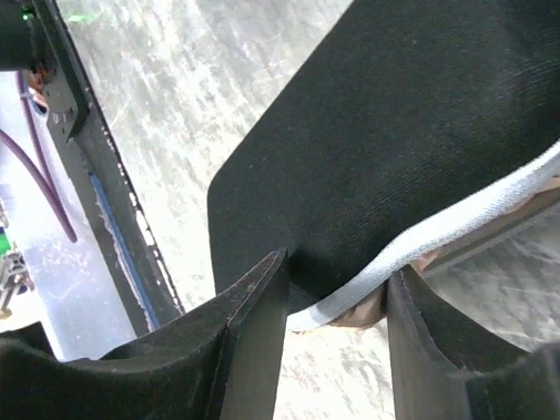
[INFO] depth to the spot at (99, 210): 492 millimetres.
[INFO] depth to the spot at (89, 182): 494 millimetres.
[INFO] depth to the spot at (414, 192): 113 millimetres.
